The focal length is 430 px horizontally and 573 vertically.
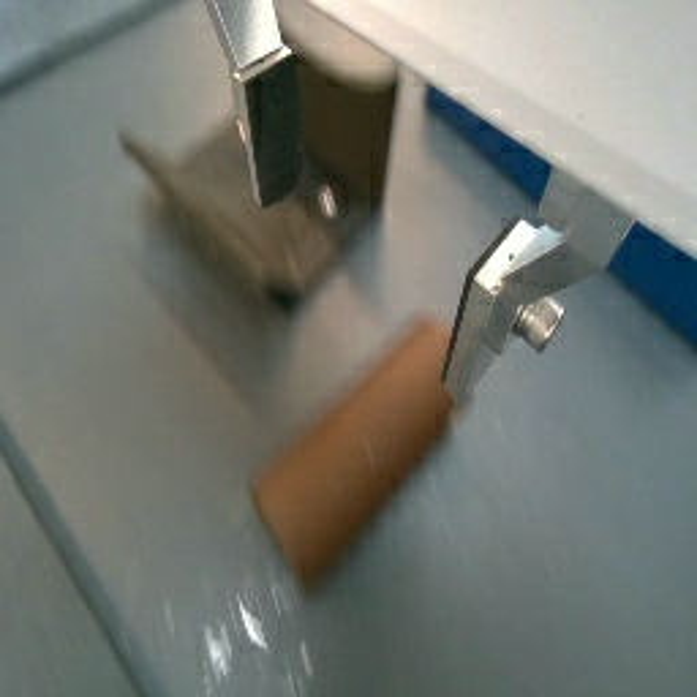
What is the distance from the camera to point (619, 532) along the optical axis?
7.86 inches

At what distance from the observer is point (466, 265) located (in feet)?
0.865

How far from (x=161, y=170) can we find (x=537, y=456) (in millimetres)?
232

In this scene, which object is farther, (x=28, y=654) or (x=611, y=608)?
(x=611, y=608)

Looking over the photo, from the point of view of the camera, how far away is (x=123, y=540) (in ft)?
0.620

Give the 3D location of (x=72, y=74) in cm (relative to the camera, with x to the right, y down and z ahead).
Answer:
(-20.8, -15.9, 32.6)

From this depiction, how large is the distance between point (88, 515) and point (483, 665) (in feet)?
0.591

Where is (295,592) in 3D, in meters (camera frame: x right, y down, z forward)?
(-0.020, 0.079, 0.183)

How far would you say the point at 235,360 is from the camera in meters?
0.229

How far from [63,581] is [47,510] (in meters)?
0.035

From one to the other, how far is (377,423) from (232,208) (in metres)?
0.152

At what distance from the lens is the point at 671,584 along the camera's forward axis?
7.52 inches

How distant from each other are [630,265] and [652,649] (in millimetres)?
159

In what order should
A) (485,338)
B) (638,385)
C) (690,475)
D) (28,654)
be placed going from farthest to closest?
(638,385), (690,475), (28,654), (485,338)

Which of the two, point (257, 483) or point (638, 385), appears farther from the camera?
point (638, 385)

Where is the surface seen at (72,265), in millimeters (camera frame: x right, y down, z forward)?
(-160, -37, 251)

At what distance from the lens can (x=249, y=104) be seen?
13.2 centimetres

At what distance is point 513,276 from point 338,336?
14.4 cm

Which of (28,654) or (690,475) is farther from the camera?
(690,475)

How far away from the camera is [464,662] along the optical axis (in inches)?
6.87

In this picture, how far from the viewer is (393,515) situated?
19.8cm

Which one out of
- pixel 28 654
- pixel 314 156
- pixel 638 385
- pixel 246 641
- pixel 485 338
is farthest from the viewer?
pixel 314 156

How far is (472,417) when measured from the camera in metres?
0.221
